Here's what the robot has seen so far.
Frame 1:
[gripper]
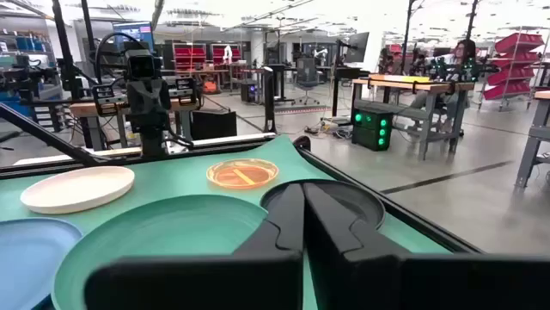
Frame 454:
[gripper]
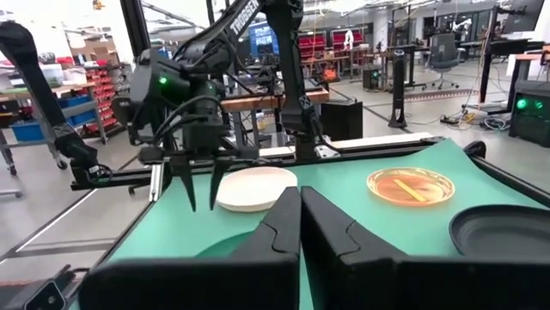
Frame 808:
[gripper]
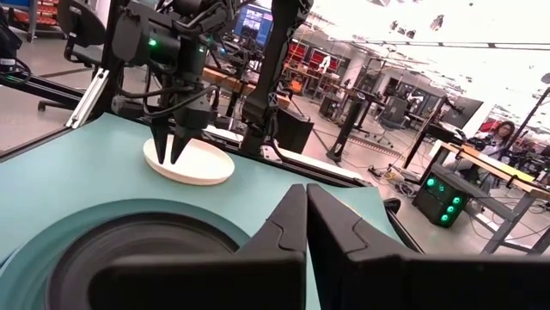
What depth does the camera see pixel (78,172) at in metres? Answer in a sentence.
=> I'd say 0.43 m.
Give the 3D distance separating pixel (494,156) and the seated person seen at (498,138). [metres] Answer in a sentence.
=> I'd say 0.27 m.
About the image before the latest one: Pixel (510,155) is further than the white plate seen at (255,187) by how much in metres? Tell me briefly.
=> 1.86 m farther.
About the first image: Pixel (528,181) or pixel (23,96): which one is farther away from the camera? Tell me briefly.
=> Pixel (528,181).
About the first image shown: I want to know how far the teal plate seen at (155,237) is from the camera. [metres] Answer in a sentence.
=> I'd say 0.40 m.
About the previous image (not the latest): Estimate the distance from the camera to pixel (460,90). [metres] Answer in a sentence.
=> I'd estimate 4.30 m.
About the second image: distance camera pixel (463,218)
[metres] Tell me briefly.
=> Roughly 0.41 m from the viewpoint.
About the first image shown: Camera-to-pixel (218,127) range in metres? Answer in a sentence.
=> The depth is 2.85 m.
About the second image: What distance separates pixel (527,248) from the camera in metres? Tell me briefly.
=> Around 0.37 m.
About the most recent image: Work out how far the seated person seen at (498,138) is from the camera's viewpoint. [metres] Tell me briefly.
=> Estimated at 3.35 m.
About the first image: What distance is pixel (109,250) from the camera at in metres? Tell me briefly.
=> Around 0.36 m.
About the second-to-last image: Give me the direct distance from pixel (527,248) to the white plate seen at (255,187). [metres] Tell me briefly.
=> About 0.46 m, straight-line.
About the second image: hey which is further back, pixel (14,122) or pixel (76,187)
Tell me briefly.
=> pixel (14,122)
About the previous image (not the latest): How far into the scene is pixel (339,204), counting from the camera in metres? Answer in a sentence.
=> The depth is 0.53 m.
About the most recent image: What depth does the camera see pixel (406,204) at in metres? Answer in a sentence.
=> The camera is 3.29 m from pixel (406,204).
